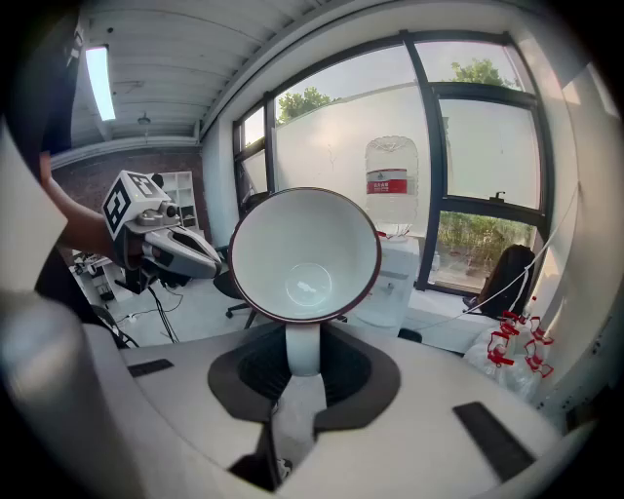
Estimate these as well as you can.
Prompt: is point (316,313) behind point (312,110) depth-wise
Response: No

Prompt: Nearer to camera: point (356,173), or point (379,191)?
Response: Point (379,191)

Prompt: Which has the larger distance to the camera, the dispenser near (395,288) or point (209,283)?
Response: Point (209,283)

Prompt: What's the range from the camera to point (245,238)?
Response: 9.1 centimeters

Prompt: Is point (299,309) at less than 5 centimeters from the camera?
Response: No

